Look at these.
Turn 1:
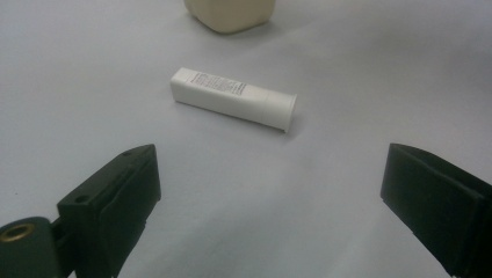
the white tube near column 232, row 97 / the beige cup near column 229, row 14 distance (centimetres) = 11.3
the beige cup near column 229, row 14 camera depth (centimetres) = 23.8
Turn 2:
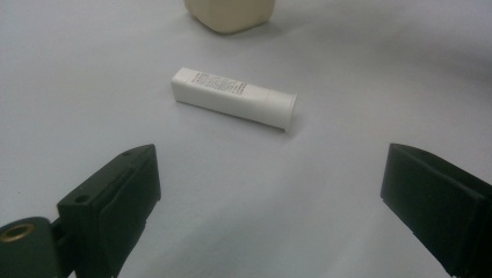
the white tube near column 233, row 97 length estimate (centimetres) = 8.9
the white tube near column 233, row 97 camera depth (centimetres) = 17.1
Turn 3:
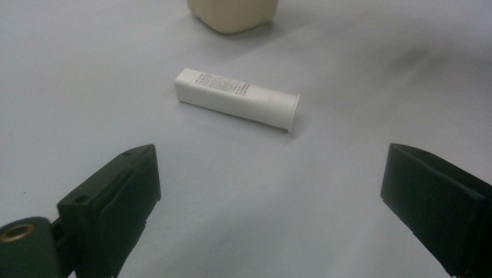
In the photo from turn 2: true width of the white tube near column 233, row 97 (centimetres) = 2.4
